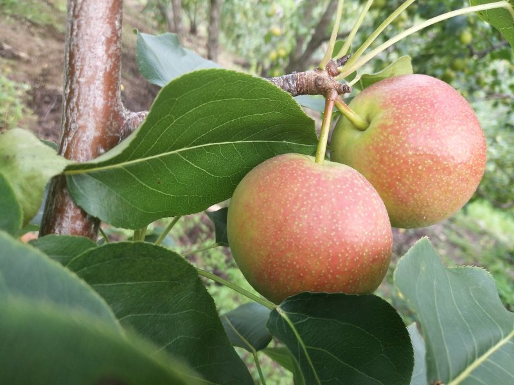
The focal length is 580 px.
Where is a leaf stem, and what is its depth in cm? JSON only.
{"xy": [236, 289], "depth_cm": 25.8}
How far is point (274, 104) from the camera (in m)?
0.232
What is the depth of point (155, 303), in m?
0.197
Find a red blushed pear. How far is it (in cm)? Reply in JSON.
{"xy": [309, 228], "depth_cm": 21.9}
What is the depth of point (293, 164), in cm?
23.7
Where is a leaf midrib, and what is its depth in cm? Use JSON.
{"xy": [178, 152], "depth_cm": 23.1}
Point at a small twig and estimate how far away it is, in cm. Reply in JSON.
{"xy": [313, 81], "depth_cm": 26.4}
